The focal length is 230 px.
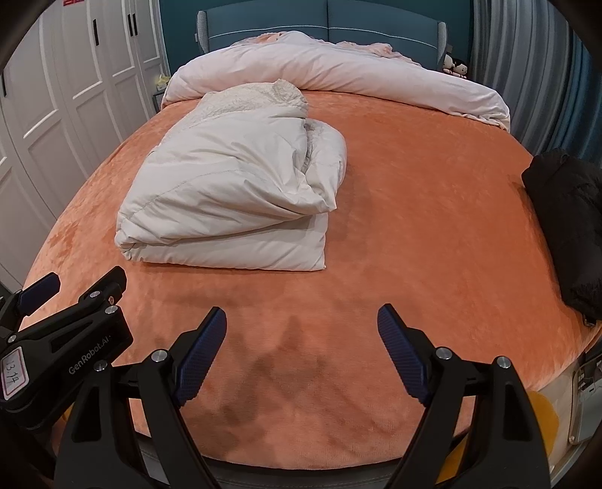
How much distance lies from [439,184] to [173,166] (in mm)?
438

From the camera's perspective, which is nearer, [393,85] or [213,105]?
[213,105]

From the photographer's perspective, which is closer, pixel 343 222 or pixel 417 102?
pixel 343 222

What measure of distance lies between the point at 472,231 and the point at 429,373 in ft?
1.082

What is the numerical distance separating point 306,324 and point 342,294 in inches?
2.08

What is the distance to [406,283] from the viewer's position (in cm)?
25.6

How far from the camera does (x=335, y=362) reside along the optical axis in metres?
0.202

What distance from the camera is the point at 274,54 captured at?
2.319ft

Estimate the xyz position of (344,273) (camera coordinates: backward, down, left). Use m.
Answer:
(-0.267, 0.030, -0.053)

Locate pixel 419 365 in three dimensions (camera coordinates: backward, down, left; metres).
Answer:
(-0.071, 0.044, -0.045)

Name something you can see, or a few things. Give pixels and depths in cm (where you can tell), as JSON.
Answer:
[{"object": "cream padded coat", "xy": [233, 203], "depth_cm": 22.3}, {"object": "pale duvet", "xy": [338, 75], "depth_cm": 71.2}, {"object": "orange bedspread", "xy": [432, 210], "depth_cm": 33.0}, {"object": "black garment", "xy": [567, 225]}]

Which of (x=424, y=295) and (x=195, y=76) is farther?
(x=195, y=76)

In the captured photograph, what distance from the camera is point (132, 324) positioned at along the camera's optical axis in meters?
0.218

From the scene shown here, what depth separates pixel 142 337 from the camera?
0.210 metres

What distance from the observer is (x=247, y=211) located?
0.233 meters

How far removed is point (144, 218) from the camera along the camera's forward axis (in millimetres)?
229

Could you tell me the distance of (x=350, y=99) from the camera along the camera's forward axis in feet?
2.309

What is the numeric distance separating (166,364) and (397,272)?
0.853 feet
